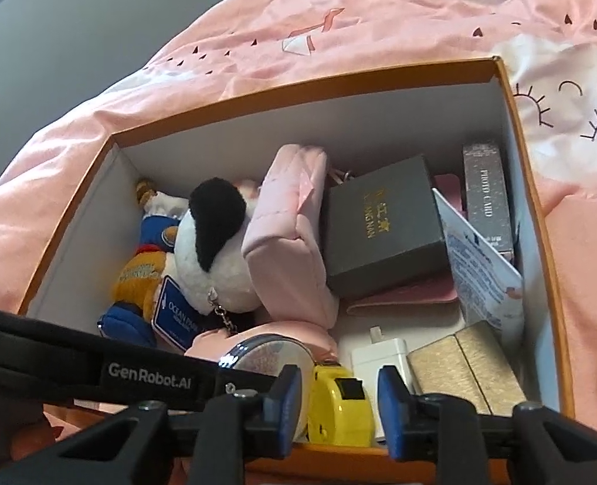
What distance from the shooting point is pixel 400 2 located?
0.571m

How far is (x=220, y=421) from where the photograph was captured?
0.279 ft

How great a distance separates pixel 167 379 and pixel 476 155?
0.222m

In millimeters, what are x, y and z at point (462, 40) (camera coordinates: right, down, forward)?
(153, -198, 372)

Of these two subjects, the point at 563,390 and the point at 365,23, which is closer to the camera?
the point at 563,390

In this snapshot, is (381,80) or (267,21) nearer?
(381,80)

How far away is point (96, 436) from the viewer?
7.7 centimetres

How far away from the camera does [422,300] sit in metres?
0.256

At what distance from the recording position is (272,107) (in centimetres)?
29.2

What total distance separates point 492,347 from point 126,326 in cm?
23.5

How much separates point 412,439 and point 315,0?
2.348 feet

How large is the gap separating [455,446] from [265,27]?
2.258 ft

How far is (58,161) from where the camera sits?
1.206 feet

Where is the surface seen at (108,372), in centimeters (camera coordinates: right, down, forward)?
(-5.7, 3.7, 11.7)

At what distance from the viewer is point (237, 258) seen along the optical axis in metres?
0.270

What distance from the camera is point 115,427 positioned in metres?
0.082

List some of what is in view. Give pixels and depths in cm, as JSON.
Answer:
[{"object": "yellow tape measure", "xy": [339, 402], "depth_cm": 20.7}, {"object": "grey box", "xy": [384, 227], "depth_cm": 25.6}, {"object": "white plug", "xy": [379, 353], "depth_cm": 23.6}, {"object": "orange box", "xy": [537, 206], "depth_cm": 16.0}]

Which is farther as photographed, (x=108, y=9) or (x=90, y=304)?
(x=108, y=9)
